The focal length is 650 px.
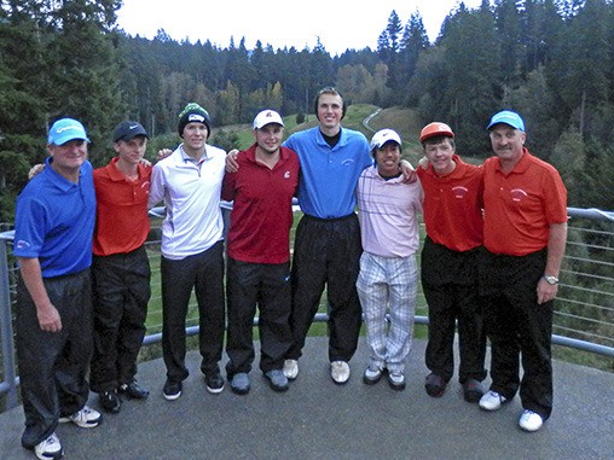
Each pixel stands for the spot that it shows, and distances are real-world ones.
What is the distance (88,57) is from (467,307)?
2113 centimetres

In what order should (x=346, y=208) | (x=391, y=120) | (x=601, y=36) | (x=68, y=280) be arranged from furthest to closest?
(x=391, y=120) → (x=601, y=36) → (x=346, y=208) → (x=68, y=280)

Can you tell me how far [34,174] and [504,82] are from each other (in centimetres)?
6099

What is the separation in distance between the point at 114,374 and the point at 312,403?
3.93 ft

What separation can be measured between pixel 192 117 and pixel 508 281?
2038 millimetres

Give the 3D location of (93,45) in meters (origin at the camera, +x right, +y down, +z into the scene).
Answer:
(-7.18, -6.23, 22.15)

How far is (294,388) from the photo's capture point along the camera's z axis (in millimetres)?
4214

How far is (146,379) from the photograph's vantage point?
4363 millimetres

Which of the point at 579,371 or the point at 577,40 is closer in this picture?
the point at 579,371

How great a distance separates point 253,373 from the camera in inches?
174

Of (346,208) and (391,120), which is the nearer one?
(346,208)

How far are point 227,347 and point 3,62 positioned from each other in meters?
17.2

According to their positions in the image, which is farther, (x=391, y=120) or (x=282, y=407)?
(x=391, y=120)

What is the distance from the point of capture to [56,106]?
2093cm

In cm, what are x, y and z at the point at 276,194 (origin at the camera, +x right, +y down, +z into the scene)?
(-19, -21, 398)

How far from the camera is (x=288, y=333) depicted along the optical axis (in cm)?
429

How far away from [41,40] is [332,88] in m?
20.5

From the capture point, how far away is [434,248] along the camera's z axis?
3.98m

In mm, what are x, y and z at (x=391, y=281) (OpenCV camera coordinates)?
(532, 329, 4113)

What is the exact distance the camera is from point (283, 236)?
4.09m

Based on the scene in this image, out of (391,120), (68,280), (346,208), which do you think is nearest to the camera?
(68,280)

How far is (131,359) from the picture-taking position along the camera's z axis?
12.9 ft

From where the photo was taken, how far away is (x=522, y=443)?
3.49 meters
